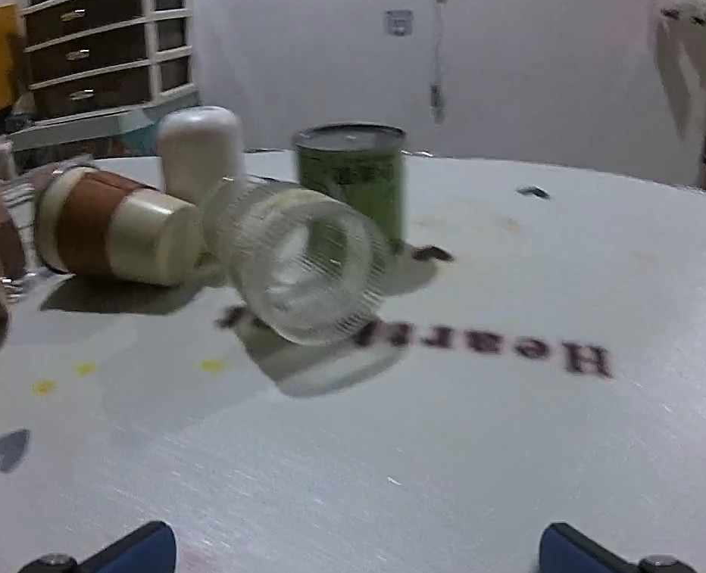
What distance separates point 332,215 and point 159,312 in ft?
0.44

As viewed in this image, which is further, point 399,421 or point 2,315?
point 2,315

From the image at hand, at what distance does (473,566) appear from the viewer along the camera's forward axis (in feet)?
0.56

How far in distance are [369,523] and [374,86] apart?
1089mm

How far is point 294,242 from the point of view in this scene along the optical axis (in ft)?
0.86

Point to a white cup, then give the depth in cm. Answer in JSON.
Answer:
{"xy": [199, 147], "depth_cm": 35.9}

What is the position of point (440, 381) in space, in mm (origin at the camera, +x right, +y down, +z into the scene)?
(41, 44, 262)

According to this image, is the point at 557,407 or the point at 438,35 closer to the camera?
the point at 557,407

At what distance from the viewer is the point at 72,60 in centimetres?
102.2

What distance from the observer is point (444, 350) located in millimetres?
282

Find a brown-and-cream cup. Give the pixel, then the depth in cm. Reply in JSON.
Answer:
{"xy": [116, 231], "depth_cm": 32.6}

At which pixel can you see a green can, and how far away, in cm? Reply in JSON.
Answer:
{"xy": [351, 178], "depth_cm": 33.2}

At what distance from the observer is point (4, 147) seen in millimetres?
1049

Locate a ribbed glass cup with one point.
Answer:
[309, 269]

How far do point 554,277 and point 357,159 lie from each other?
0.14 metres

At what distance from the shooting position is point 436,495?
0.20 metres

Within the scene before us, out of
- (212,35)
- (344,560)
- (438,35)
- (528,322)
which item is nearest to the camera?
(344,560)

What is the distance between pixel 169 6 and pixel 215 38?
148 millimetres

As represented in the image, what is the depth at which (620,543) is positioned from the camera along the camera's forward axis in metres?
0.17

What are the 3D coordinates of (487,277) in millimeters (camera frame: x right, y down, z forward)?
(84, -7, 350)

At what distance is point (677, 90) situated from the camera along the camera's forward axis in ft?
3.17
